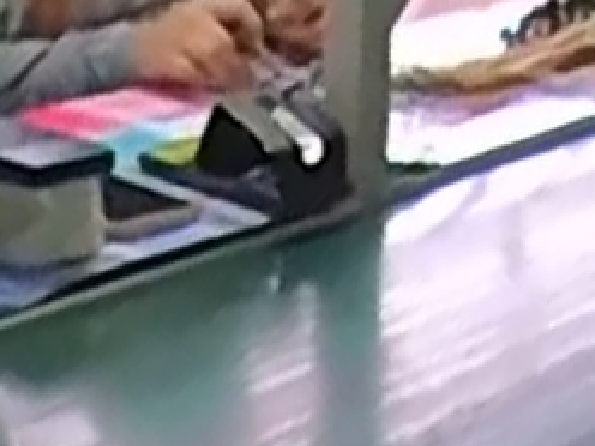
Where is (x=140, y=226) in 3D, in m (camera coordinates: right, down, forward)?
(-0.115, 0.003, 1.328)

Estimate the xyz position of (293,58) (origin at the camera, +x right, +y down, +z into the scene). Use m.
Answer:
(-0.003, -0.161, 1.786)

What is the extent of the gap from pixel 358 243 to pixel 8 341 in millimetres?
313

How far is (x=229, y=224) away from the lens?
1.34 m

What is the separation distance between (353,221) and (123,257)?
0.20m

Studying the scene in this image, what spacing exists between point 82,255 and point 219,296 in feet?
0.39

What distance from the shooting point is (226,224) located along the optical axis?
134.3 cm

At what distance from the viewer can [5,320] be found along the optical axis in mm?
1123

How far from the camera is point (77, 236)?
1.24 m

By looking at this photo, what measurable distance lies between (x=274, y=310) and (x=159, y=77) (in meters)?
0.42

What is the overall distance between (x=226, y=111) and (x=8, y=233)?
222 millimetres

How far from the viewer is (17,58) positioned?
1790mm

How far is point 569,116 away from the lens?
5.407 feet

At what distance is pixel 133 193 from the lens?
1366mm

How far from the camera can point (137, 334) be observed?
49.61 inches

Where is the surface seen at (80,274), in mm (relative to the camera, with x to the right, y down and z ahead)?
(-148, 35, 1237)

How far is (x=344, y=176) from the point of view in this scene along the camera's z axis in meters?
1.37

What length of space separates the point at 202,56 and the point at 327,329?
16.13 inches
